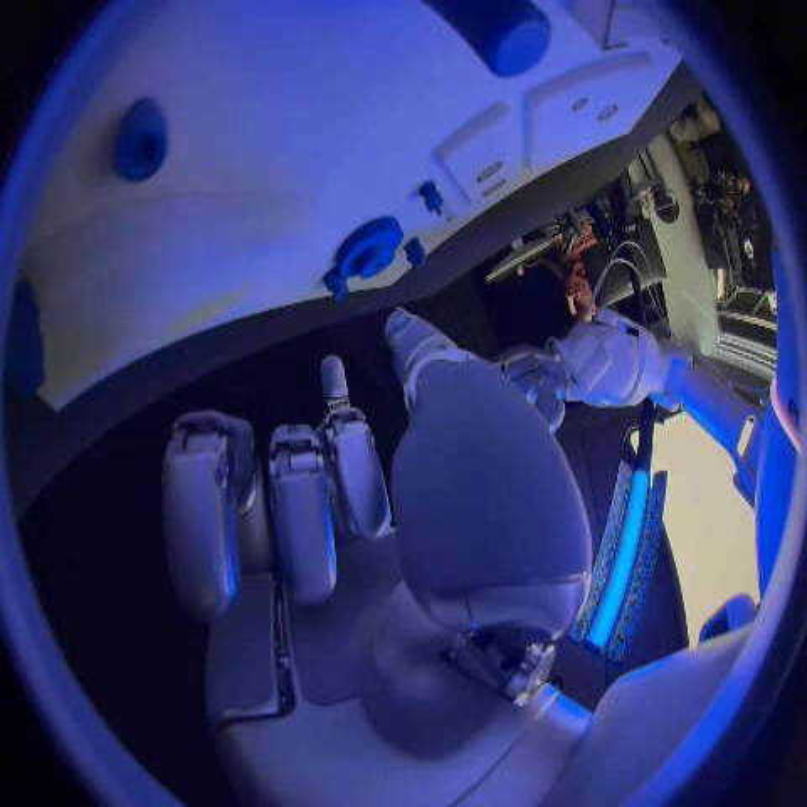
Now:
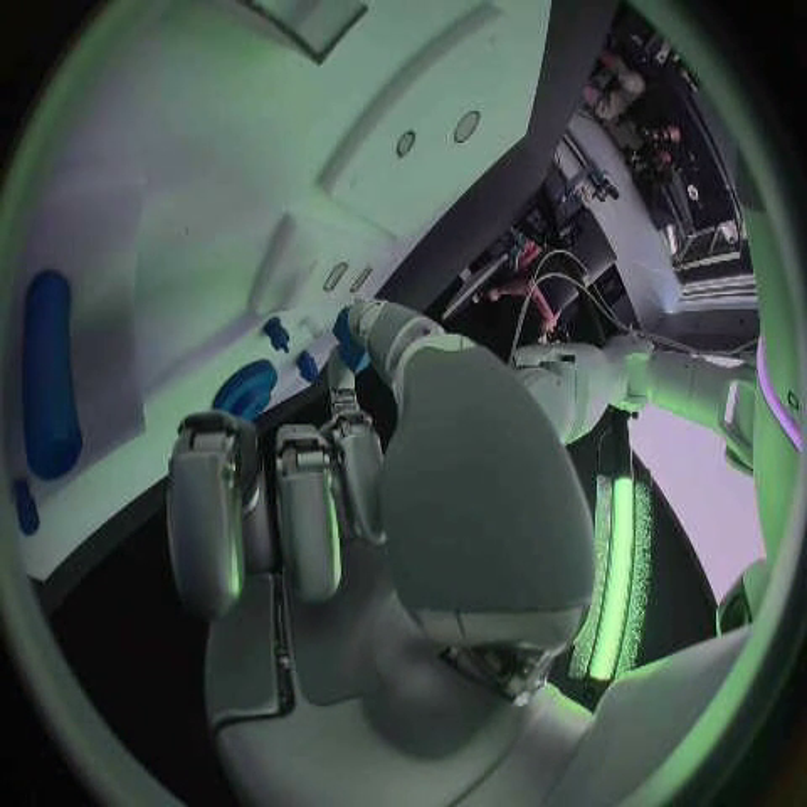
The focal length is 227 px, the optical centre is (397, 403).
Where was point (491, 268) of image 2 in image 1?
[543, 244]
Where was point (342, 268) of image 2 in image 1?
[494, 168]
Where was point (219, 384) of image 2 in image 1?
[361, 220]
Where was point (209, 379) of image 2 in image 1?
[363, 205]
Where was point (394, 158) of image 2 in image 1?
[568, 110]
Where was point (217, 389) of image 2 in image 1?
[356, 225]
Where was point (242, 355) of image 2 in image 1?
[394, 202]
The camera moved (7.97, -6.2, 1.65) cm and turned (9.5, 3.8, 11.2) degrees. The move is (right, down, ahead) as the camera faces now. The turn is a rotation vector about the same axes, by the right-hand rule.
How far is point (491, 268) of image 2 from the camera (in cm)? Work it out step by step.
Match in image 1: (543, 244)
Lens distortion: too large to triangulate
Depth by eye ≈ 128.8 cm
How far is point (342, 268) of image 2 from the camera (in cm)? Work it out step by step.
Match in image 1: (494, 168)
Lens distortion: too large to triangulate
Depth by eye ≈ 14.8 cm
